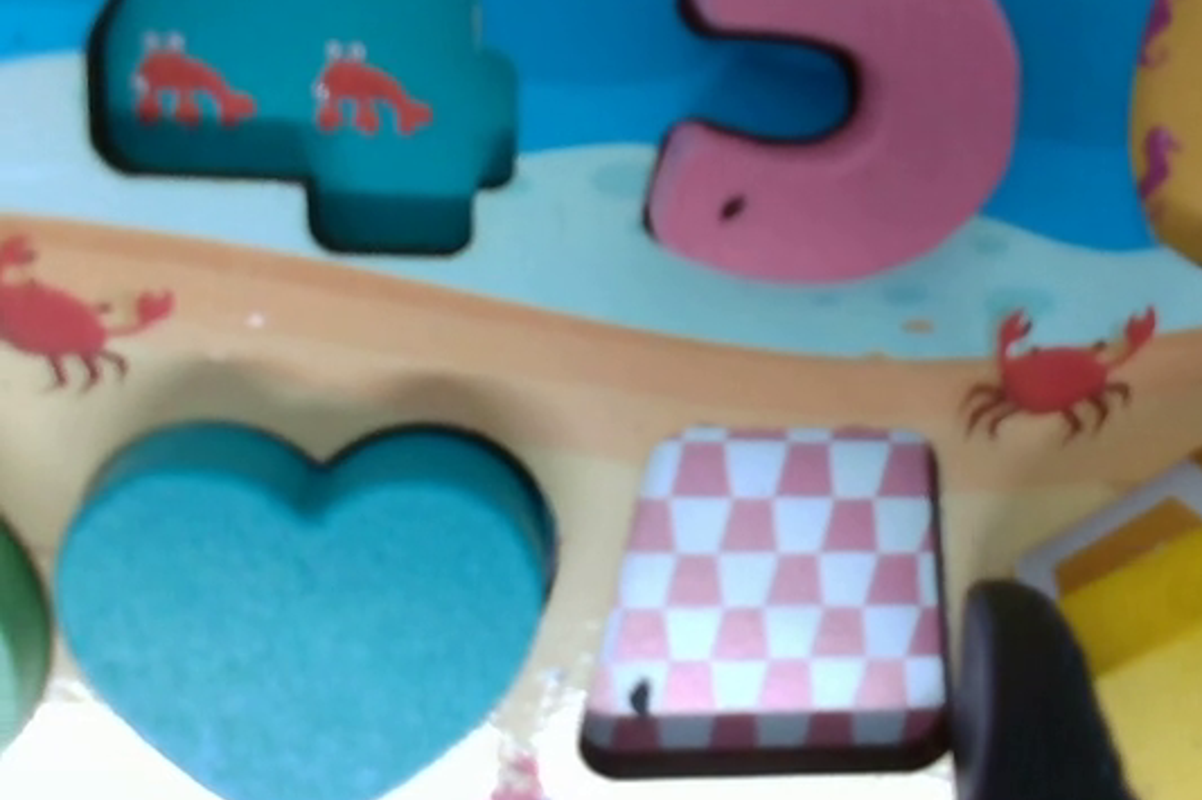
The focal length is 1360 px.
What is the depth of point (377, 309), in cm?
10.7
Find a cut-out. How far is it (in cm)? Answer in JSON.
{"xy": [283, 34], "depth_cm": 10.3}
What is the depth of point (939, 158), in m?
0.103
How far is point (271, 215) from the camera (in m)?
0.104
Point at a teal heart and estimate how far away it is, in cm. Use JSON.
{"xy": [303, 625], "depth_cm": 10.8}
